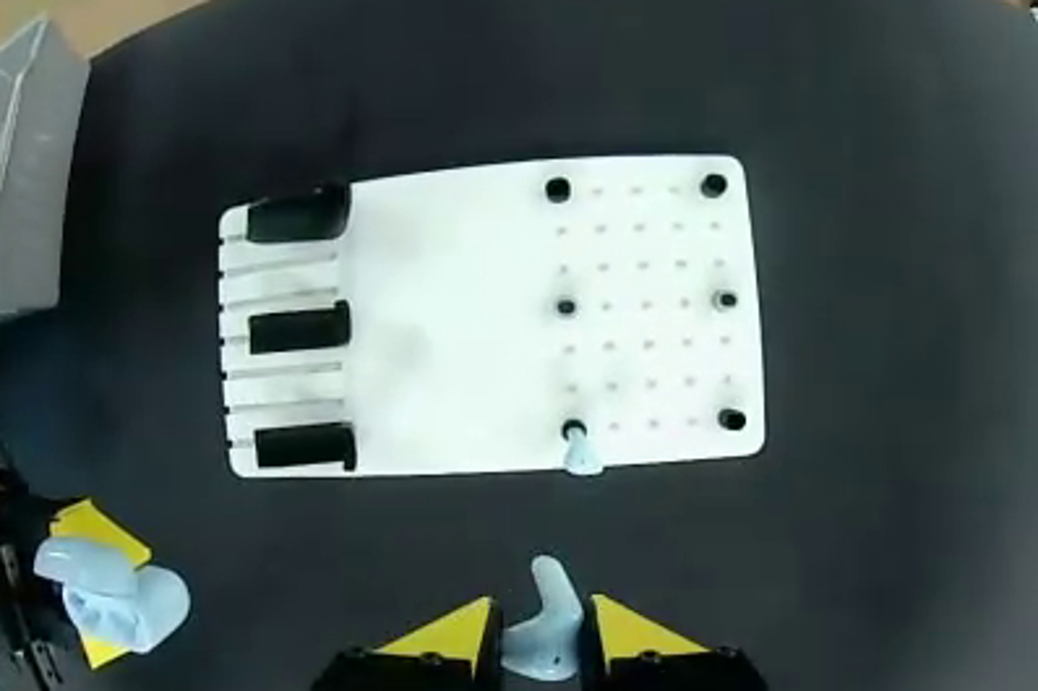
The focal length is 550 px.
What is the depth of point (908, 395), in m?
0.276
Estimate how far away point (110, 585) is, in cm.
12.4
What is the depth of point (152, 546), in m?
0.296
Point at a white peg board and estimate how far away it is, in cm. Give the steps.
Pixel: (462, 376)
Opposite edges: (481, 167), (498, 471)
Size in pixels = sqrt((498 - 481)^2 + (471 - 167)^2) = 304 px
Physical size: about 15.8 cm
Distance = focal length * physical size / size in pixels = 550 * 15.8 / 304 = 28.6 cm
